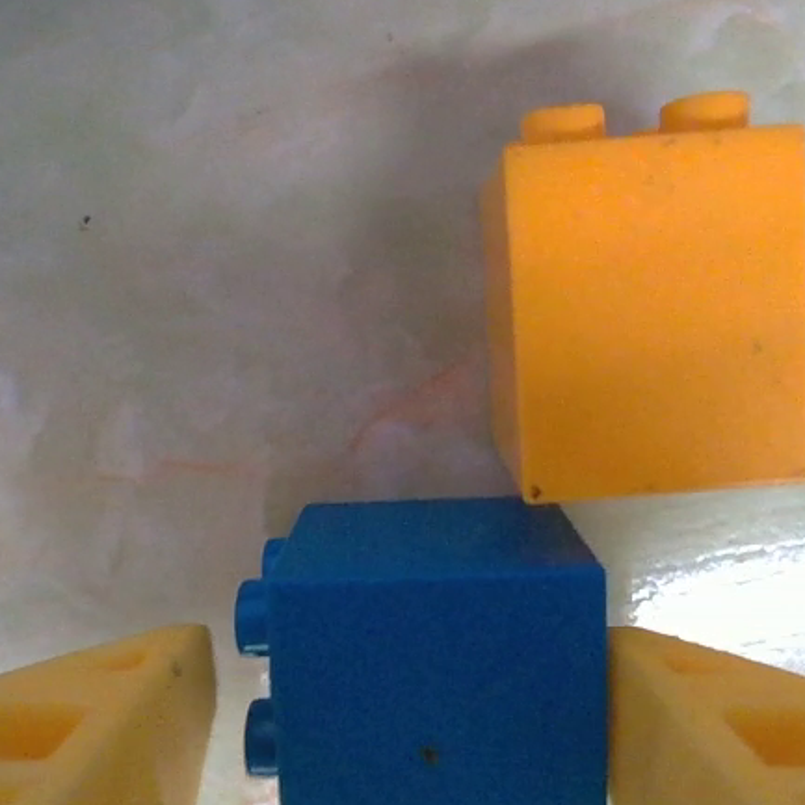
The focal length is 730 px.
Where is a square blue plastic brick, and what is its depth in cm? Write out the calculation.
Location: (428, 631)
Edge pixels: (271, 667), (605, 660)
Size in the image = √((605 - 271)² + (667 - 660)²) = 334 px
Real size ≈ 3.8 cm
Depth = focal length · real size / size in the image = 730 · 3.8 / 334 = 8.3 cm
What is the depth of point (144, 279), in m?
0.11
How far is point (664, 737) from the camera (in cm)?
6.9
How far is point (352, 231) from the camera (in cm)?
10.8
